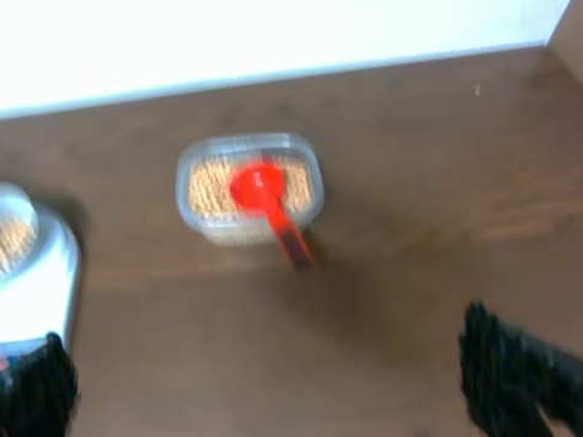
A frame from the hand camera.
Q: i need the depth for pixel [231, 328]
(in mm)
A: Close to 412 millimetres.
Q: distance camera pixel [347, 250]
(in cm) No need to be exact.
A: Around 47 centimetres.
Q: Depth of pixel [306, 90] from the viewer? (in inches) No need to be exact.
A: Estimated at 25 inches.
